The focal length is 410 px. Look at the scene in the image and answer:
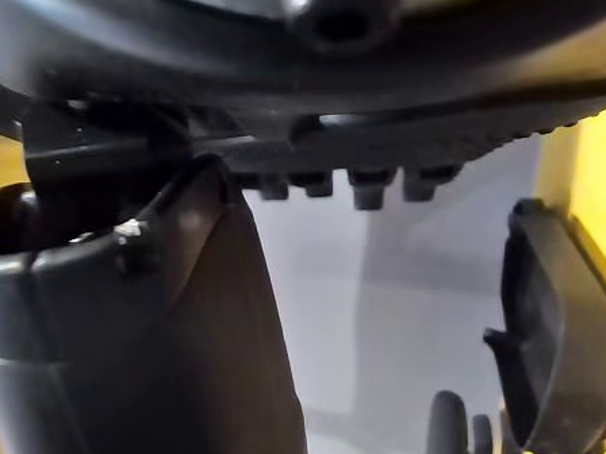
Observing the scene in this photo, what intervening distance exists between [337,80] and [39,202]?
0.049 m

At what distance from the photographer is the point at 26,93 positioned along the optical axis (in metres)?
0.063

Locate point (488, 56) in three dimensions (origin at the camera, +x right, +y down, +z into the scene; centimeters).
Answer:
(2.5, -2.3, 5.5)

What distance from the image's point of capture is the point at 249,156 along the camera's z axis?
0.091 metres

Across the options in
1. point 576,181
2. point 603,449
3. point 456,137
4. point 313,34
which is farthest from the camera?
point 576,181

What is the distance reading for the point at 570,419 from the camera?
0.226 meters

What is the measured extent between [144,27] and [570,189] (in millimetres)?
377

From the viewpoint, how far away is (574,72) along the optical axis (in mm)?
62

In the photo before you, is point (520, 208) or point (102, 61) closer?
point (102, 61)

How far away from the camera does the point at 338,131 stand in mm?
76

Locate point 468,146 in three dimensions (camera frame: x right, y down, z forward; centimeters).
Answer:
(3.3, -1.6, 8.1)

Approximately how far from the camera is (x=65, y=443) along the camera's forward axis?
0.176 feet

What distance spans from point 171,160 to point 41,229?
2.2 centimetres

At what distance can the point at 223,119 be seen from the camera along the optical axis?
0.073 m

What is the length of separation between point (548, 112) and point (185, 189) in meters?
0.062

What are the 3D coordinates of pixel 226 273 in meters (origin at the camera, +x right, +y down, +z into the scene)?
(-0.013, 0.008, 0.068)

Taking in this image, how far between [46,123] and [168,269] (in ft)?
0.101

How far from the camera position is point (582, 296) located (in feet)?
0.772

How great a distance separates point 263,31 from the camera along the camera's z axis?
53mm

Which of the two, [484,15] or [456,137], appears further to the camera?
[456,137]

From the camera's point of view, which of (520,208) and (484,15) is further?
(520,208)

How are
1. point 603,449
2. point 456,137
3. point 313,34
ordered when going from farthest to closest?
1. point 603,449
2. point 456,137
3. point 313,34

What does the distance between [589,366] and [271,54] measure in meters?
0.251
